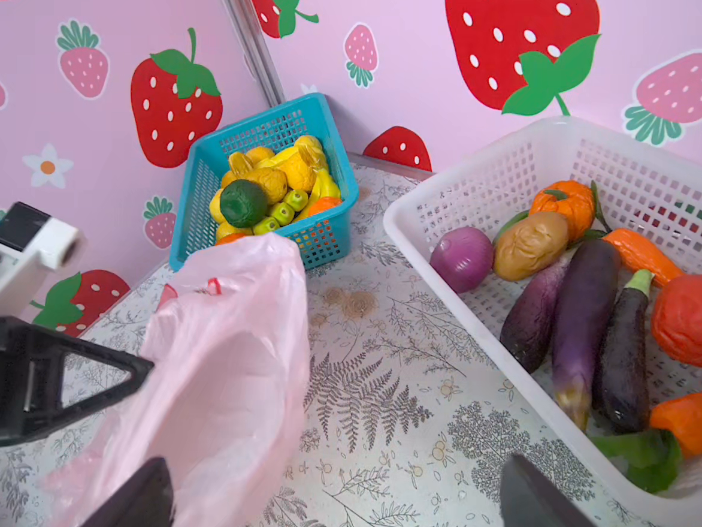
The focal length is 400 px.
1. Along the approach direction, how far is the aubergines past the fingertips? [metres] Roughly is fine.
0.24 m
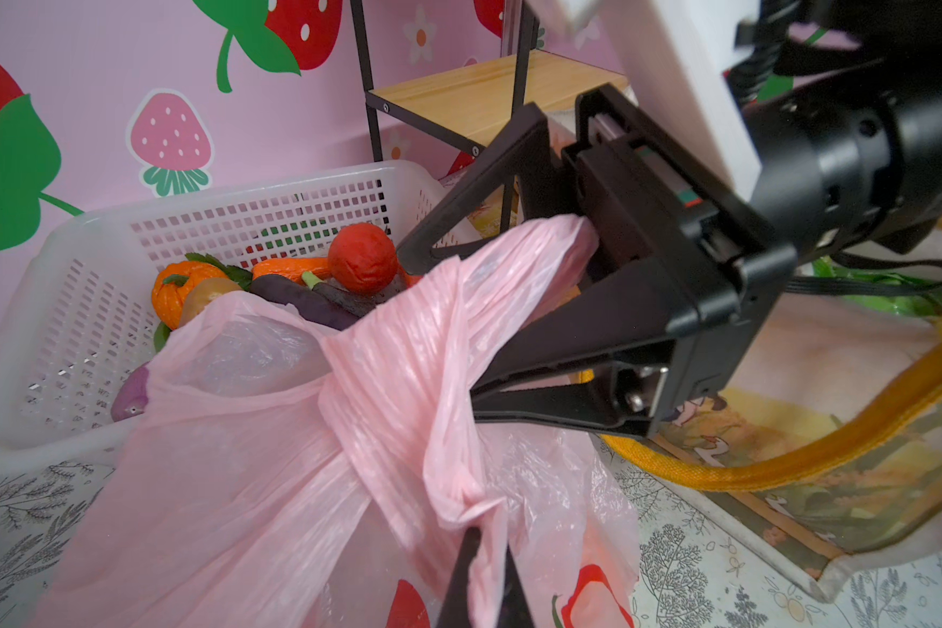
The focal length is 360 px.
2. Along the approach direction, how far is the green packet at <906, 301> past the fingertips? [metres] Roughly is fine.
0.16 m
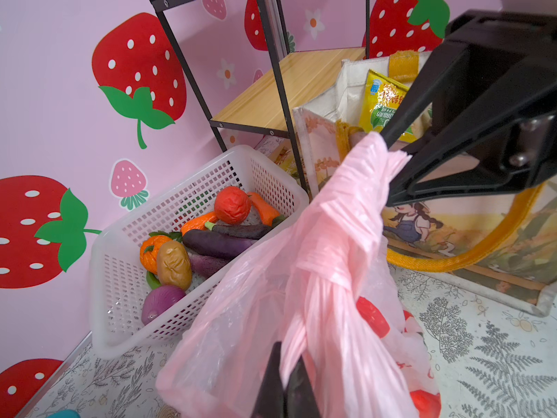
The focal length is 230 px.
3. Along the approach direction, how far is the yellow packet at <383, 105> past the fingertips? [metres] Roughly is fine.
0.30 m
